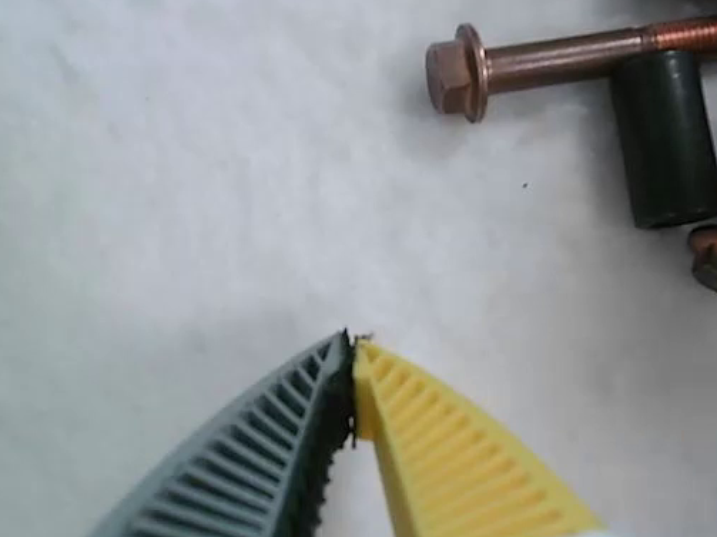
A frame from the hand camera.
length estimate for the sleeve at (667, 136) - 0.041 m
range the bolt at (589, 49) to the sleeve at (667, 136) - 0.028 m
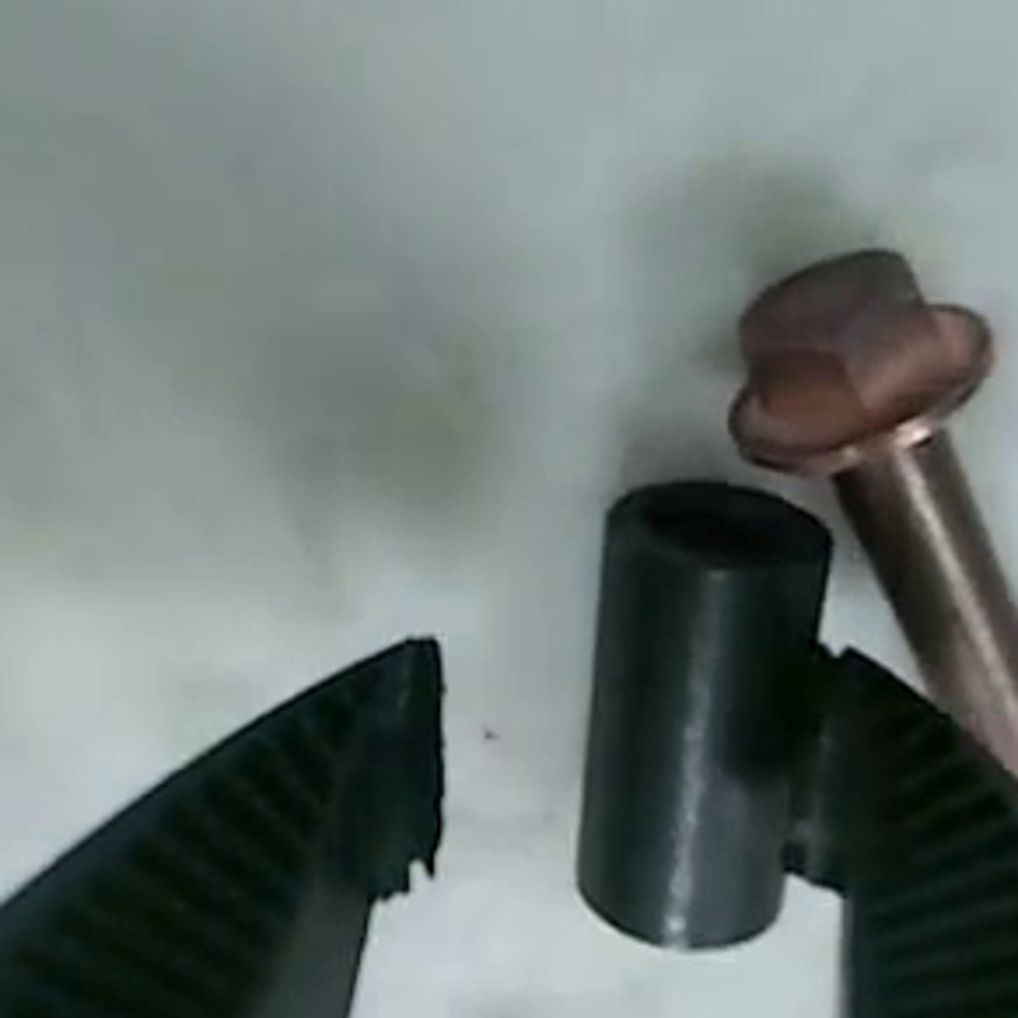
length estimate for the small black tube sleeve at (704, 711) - 0.037 m
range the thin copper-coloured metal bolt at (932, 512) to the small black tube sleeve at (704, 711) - 0.024 m
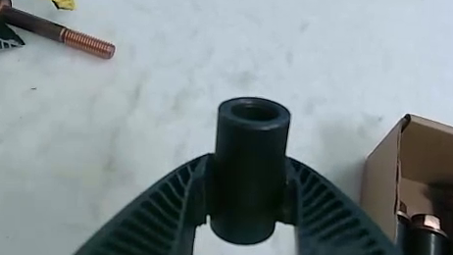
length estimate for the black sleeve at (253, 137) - 0.044 m
